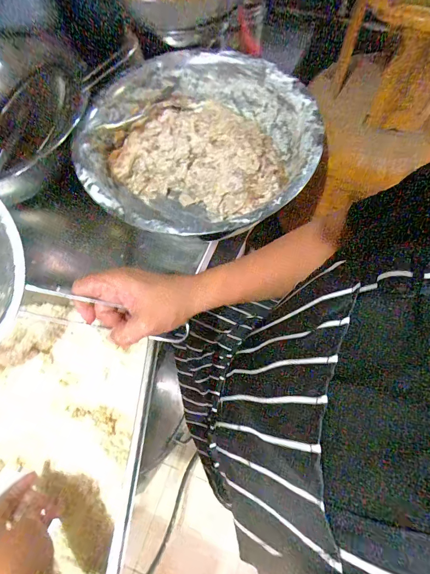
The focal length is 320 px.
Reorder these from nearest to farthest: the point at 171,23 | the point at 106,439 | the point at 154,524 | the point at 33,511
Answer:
1. the point at 33,511
2. the point at 106,439
3. the point at 171,23
4. the point at 154,524

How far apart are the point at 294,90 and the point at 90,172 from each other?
1.076ft

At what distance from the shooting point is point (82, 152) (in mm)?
452

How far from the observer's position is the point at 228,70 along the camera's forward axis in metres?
0.533

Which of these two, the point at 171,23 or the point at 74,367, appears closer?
the point at 74,367

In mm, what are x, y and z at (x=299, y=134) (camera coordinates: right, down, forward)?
(130, -235, 490)

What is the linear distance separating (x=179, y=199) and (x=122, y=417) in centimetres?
34.9

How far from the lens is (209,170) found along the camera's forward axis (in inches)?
20.16

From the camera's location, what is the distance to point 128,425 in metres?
0.381

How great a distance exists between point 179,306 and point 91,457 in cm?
20.3

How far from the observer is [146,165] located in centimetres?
52.9

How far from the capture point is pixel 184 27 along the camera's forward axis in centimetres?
49.4

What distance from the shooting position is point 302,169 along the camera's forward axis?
0.424 metres

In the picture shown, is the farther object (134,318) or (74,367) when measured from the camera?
(74,367)

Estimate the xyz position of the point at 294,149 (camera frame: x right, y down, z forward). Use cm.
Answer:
(12.7, -22.0, 50.9)

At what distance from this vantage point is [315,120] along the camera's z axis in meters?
0.453

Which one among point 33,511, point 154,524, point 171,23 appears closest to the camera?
point 33,511

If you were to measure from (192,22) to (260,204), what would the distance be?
0.977ft

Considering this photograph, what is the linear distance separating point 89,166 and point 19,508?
41.2cm

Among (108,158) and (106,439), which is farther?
(108,158)

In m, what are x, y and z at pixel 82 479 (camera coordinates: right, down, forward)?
(-0.147, 0.214, 0.353)

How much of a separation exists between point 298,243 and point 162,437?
0.788m

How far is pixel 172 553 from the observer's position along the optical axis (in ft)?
3.376
